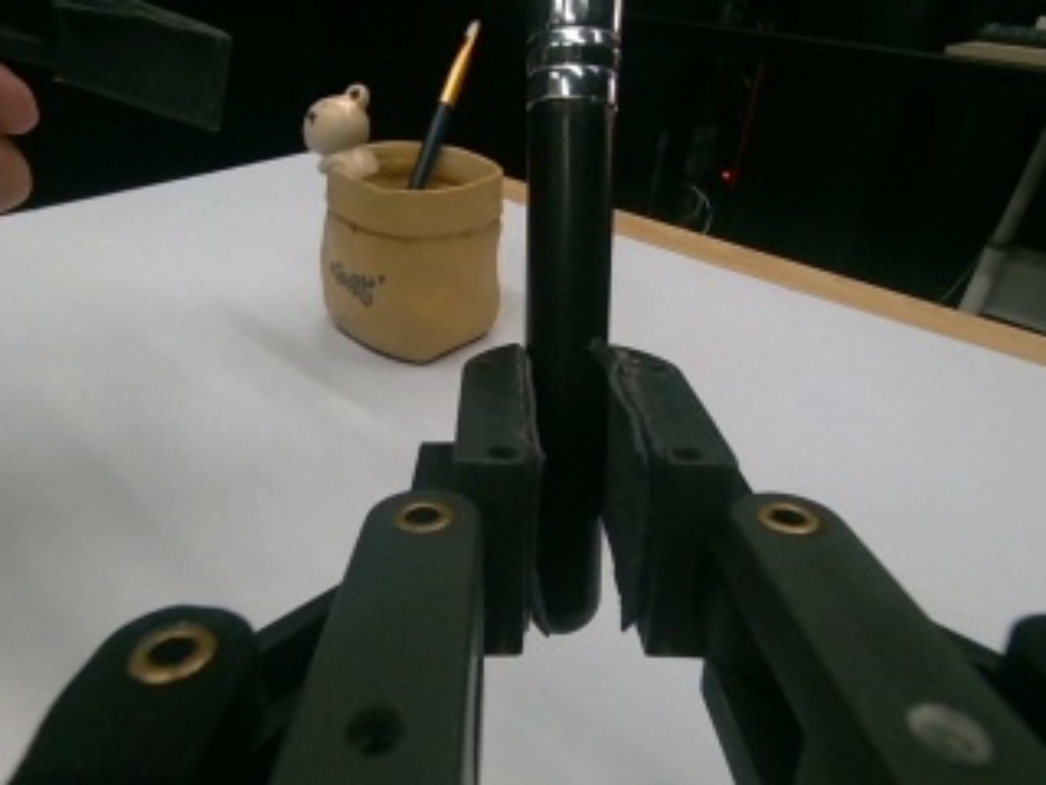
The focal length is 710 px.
- required jaw opening for the tan sack-shaped pot seen at (410, 240): 0.076 meters
- sensor-to-tan sack-shaped pot seen at (410, 240) distance: 0.284 meters
